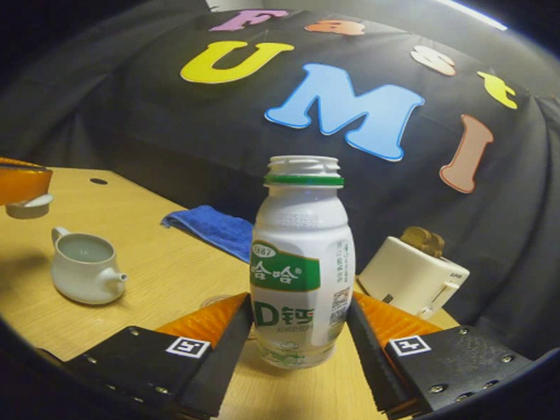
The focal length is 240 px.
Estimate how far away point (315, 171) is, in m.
0.103
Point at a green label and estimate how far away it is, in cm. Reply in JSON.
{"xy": [301, 271], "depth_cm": 10.4}
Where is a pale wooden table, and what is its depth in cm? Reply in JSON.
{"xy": [153, 271], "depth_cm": 22.7}
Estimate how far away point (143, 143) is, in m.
0.578
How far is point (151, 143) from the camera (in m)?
0.573
